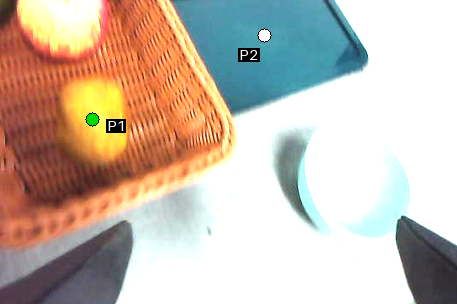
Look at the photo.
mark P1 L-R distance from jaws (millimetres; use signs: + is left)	+131
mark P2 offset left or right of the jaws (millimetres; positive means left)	+3
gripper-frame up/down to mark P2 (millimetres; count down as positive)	-23
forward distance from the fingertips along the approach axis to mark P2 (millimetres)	380
